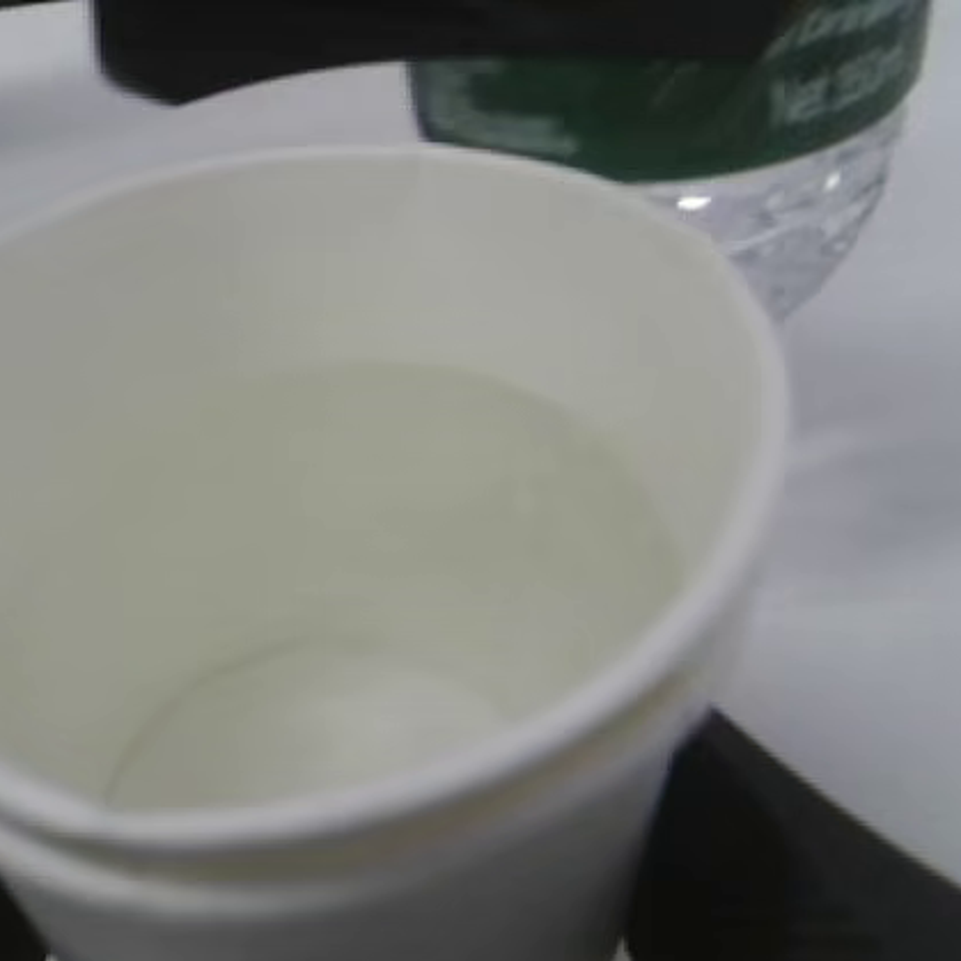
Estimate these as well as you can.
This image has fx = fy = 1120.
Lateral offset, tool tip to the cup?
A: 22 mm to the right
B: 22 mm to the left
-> B
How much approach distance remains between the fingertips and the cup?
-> 12 mm
